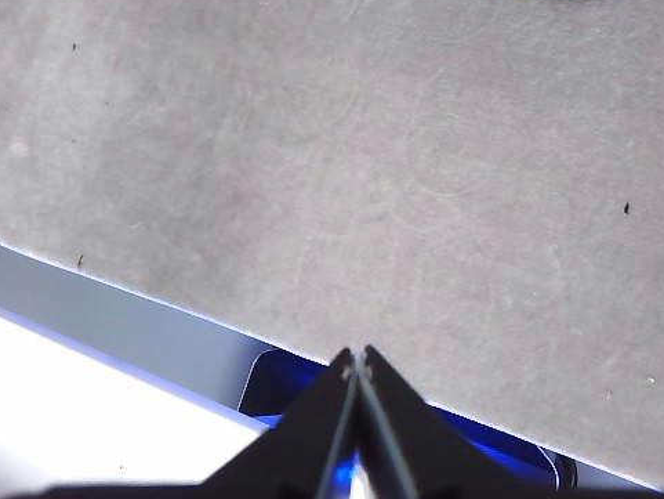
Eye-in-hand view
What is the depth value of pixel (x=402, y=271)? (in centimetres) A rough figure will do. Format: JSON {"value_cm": 36}
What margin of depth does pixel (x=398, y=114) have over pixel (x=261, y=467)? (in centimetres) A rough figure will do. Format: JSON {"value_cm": 28}
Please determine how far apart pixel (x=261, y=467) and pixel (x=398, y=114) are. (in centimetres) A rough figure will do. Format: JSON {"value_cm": 31}
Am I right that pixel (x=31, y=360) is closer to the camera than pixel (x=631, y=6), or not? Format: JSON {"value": false}
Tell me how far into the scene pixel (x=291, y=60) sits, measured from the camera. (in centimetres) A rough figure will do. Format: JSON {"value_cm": 40}
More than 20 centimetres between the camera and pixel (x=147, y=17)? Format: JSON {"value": true}
